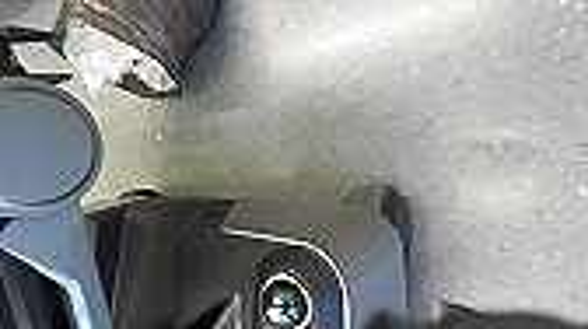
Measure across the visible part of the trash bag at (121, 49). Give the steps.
True span ≈ 26.4 cm
Edges: (61, 49), (194, 49)
Span in the image = 194 − 61 = 133 px
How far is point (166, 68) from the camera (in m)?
0.556
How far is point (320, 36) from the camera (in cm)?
56.7
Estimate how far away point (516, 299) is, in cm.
43.2
